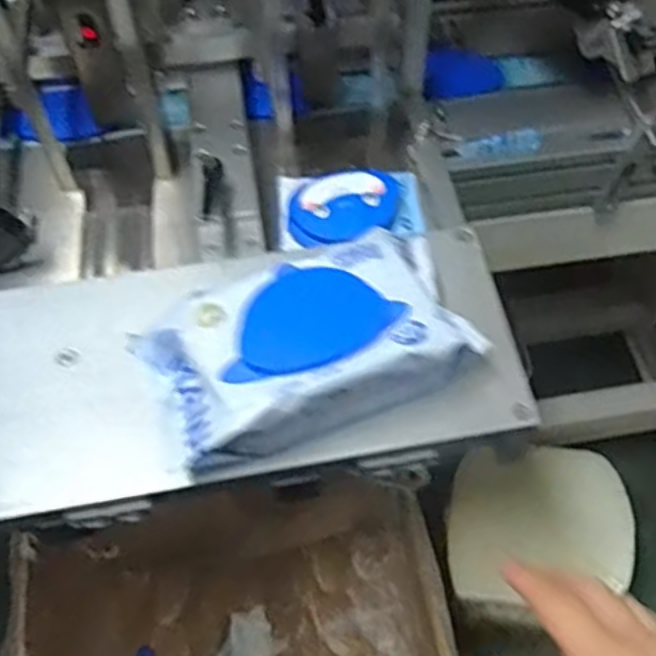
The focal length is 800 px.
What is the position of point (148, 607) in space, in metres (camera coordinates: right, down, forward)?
(-0.286, 0.447, 1.365)

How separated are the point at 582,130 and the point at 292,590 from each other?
0.914 m

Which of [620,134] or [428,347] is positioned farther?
[620,134]

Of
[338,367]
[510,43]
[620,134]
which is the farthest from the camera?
[510,43]

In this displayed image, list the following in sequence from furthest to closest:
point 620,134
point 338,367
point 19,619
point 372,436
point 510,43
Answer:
point 19,619 > point 510,43 > point 620,134 > point 372,436 > point 338,367

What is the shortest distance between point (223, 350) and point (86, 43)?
0.349 m

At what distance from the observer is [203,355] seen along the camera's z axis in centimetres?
51.0

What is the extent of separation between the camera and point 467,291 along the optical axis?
0.593 metres

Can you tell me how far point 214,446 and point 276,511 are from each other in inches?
32.98

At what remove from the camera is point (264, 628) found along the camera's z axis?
1.346 metres

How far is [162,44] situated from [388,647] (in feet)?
3.423

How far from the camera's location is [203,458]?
1.648 feet

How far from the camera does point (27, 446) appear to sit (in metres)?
0.554

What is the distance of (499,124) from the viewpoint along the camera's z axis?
0.774 meters

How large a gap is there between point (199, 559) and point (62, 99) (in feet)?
2.599

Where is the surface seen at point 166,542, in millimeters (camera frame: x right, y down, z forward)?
(-243, 322, 1275)

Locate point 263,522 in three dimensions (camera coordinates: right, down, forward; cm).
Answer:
(-9.9, 30.4, 131.3)

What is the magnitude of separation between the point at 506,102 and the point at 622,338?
823mm

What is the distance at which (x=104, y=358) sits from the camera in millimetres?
581

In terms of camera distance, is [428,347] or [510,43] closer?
[428,347]

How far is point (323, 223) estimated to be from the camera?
672mm

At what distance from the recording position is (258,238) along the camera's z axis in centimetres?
65.7

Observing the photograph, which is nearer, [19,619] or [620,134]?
[620,134]
